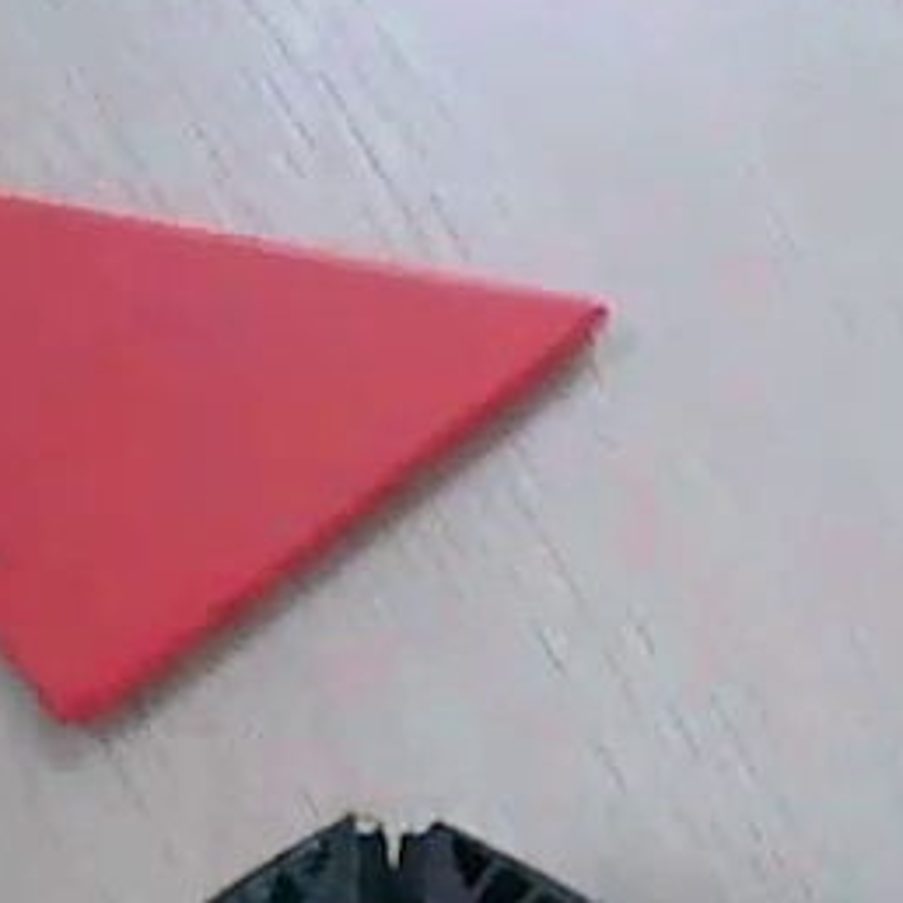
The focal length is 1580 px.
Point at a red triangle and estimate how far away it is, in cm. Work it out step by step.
Location: (106, 421)
Endpoints: (24, 678), (107, 213)
Span in pixels = sqrt((107 - 24)**2 + (678 - 213)**2) = 472 px
Physical span ~ 4.9 cm
Distance = focal length * physical span / span in pixels = 1580 * 4.9 / 472 = 16.4 cm
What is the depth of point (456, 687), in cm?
16.8
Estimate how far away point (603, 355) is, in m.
0.17
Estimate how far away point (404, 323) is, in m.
0.17
